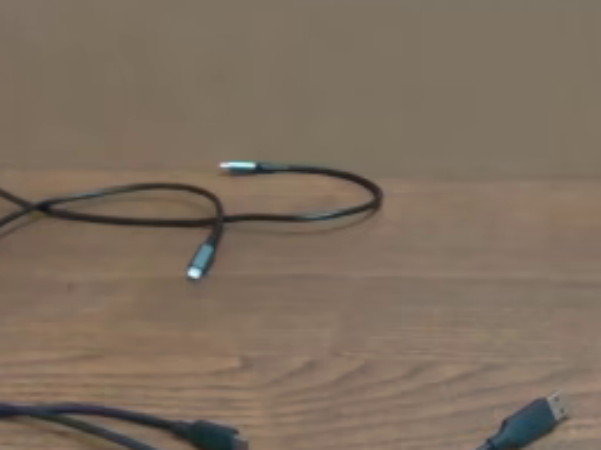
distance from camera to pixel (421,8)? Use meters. 0.567 meters or so.
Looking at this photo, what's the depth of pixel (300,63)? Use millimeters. About 598 millimeters.
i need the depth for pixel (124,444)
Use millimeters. That's 348 millimeters.
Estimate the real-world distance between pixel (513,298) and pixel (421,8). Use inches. They're about 9.5 inches apart.
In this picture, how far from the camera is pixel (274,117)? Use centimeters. It's roughly 61.9 centimeters from the lens.
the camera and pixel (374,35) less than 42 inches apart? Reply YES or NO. YES
